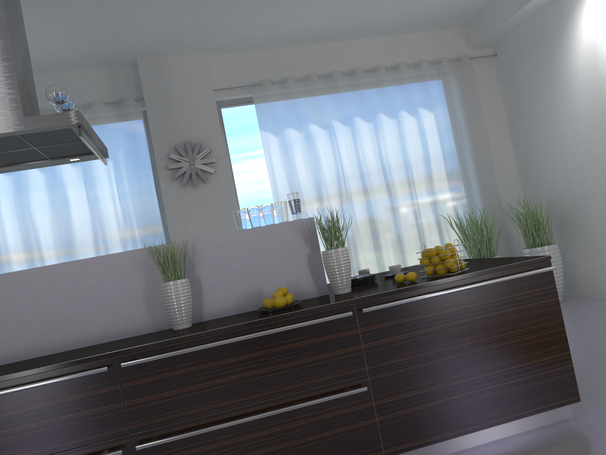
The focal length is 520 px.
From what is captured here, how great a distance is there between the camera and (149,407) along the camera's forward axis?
2285 mm

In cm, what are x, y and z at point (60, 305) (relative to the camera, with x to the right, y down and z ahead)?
(-124, 40, 268)

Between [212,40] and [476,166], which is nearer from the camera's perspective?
[212,40]

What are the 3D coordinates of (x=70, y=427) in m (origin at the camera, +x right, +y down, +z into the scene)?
(-0.98, 0.84, 2.22)

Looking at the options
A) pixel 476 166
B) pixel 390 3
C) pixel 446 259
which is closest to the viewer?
pixel 446 259

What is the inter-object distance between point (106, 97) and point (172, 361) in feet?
14.0

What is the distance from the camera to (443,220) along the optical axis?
635 centimetres

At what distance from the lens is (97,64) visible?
5636 mm

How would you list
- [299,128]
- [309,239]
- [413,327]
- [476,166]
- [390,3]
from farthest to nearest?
[476,166], [299,128], [390,3], [309,239], [413,327]

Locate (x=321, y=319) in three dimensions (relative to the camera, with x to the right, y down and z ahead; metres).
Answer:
(0.08, 0.42, 2.42)

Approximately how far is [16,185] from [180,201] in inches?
65.2

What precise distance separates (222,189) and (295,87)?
148 centimetres

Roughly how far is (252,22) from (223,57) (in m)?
0.80

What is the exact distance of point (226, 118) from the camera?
6.11m

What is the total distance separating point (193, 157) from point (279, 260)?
3.08m

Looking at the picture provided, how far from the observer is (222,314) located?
284cm

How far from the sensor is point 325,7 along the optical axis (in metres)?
5.36

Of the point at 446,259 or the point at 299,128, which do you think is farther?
the point at 299,128

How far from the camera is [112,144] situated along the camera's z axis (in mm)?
5635

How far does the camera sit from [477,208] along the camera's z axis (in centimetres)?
580

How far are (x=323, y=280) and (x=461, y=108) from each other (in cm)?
440

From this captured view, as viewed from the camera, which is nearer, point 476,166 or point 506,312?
point 506,312

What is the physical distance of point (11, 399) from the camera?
85.9 inches
